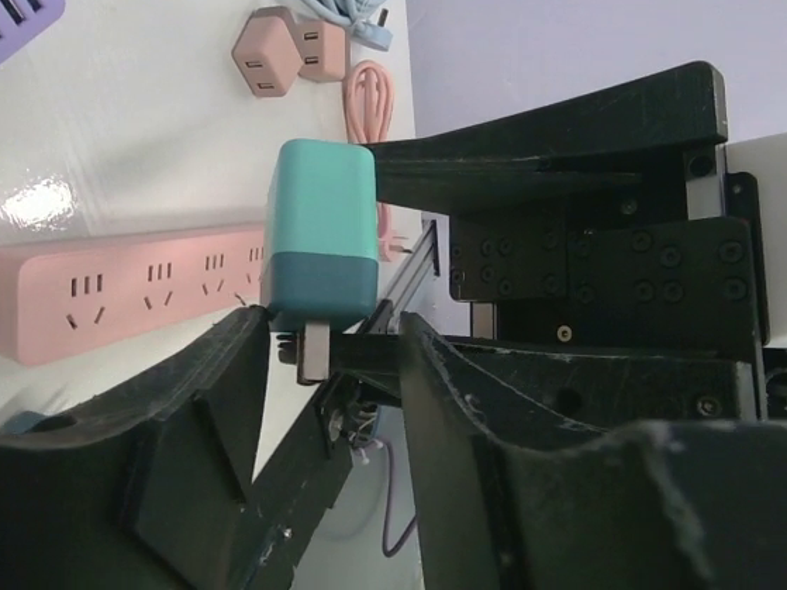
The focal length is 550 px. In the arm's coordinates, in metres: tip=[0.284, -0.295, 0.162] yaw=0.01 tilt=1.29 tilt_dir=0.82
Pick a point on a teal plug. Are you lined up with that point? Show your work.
Teal plug: at (321, 266)
Going straight down, the gripper lands at: (12, 283)
Error right in the picture ~ -0.015 m (as if seen from straight overhead; perspective puts the point's pixel right of the landing spot)
Error up in the picture ~ 0.016 m
Picture right, in the arm's axes = (cos(yaw), sin(yaw)) = (cos(0.01), sin(0.01)) = (1.000, 0.010)
Picture up, in the arm's axes = (-sin(yaw), cos(yaw)) = (-0.010, 1.000)
Move = error right * picture right + error up * picture up = -0.015 * (1.000, 0.010) + 0.016 * (-0.010, 1.000) = (-0.015, 0.016) m
Goal = tip + move = (0.284, -0.295) + (-0.015, 0.016) = (0.269, -0.279) m
Distance to move = sqrt((-0.015)**2 + 0.016**2) = 0.022 m
Lined up (within 0.02 m)? 0.022 >= 0.02, so no
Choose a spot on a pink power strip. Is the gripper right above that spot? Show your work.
Pink power strip: at (55, 300)
Going straight down, the gripper lands at: (12, 283)
Error right in the picture ~ 0.015 m
Error up in the picture ~ -0.009 m
Picture right, in the arm's axes = (cos(yaw), sin(yaw)) = (cos(0.01), sin(0.01)) = (1.000, 0.010)
Picture up, in the arm's axes = (-sin(yaw), cos(yaw)) = (-0.010, 1.000)
Move = error right * picture right + error up * picture up = 0.015 * (1.000, 0.010) + (-0.009) * (-0.010, 1.000) = (0.015, -0.009) m
Goal = tip + move = (0.284, -0.295) + (0.015, -0.009) = (0.299, -0.304) m
Distance to move = sqrt(0.015**2 + (-0.009)**2) = 0.017 m
Lined up (within 0.02 m)? 0.017 < 0.02, so yes
